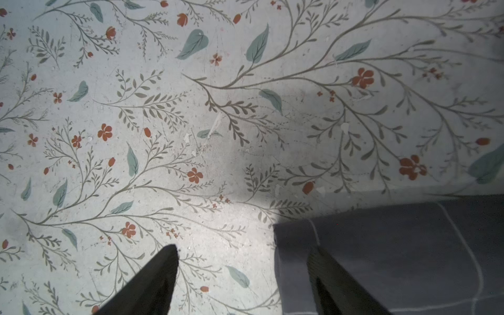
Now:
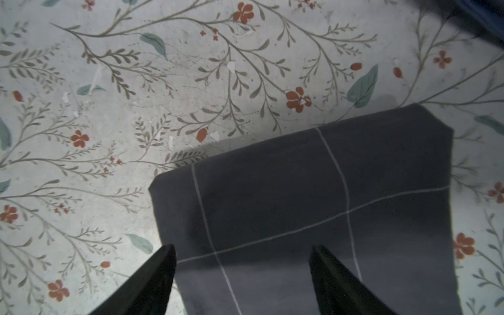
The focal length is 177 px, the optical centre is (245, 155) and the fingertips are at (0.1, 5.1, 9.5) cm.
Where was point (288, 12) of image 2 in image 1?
[411, 81]
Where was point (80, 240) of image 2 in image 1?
[185, 263]
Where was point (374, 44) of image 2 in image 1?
out of view
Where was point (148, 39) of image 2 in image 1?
[266, 94]
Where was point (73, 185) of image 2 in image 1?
[184, 215]
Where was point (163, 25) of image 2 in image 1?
[282, 83]
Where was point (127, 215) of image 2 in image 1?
[229, 249]
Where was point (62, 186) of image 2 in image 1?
[175, 214]
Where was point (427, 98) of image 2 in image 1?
out of view
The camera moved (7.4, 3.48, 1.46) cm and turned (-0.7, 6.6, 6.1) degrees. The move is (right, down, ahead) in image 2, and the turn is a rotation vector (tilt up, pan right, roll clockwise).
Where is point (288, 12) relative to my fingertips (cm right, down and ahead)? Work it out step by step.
In image 1: (411, 81)
Lens distortion: small
Without the rotation = (411, 81) rotated by (0.7, -6.6, -6.1) degrees = (369, 70)
Parallax in x = 369 - 288 = 81 px
Pixels from centre = 369 - 245 = 124 px
Depth = (focal length · move right - pixels from centre · move ahead) / parallax = (177 · 7.4 - 124 · 1.46) / 81 = (1309.8 - 181.04) / 81 = 1128.76 / 81 = 13.9 cm
Right of the camera ≈ 3.5 cm
Down from the camera ≈ -10.4 cm
From the fingertips = (right, down, depth) - fingertips = (3.5, -10.4, 13.9) - (0.1, 5.1, 9.5) = (3.4, -15.5, 4.4) cm
Between the fingers? no
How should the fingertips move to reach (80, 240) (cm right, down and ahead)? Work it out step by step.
In image 1: (185, 263)
Lens distortion: small
Without the rotation = (185, 263) rotated by (0.7, -6.6, -6.1) degrees = (174, 272)
Parallax in x = 174 - 80 = 94 px
Pixels from centre = 174 - 245 = -71 px
Depth = (focal length · move right - pixels from centre · move ahead) / parallax = (177 · 7.4 - (-71) · 1.46) / 94 = (1309.8 - (-103.66)) / 94 = 1413.46 / 94 = 15.0 cm
Right of the camera ≈ -14.0 cm
Down from the camera ≈ 6.8 cm
From the fingertips = (right, down, depth) - fingertips = (-14.0, 6.8, 15.0) - (0.1, 5.1, 9.5) = (-14.1, 1.7, 5.5) cm
Between the fingers? no
